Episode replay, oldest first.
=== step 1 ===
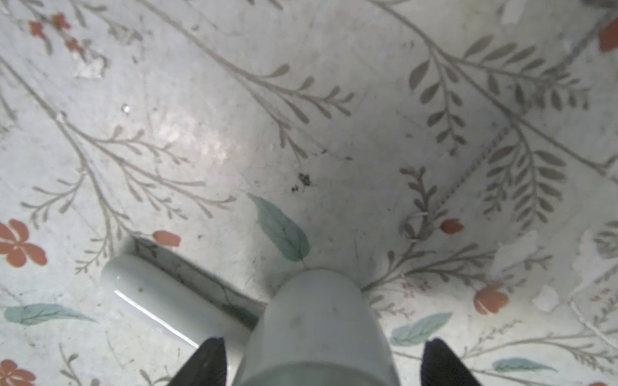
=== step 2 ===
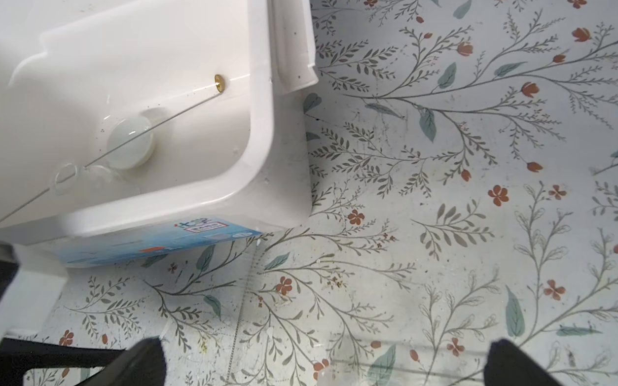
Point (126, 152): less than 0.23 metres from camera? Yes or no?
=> No.
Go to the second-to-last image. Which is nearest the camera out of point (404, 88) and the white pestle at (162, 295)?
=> I'd say point (404, 88).
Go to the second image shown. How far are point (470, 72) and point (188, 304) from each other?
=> Around 0.357 metres, point to point.
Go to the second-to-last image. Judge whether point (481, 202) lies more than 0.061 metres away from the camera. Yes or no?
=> Yes.
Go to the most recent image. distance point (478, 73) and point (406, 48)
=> Just about 0.081 metres.
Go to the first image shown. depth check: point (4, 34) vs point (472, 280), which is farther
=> I'd go with point (472, 280).
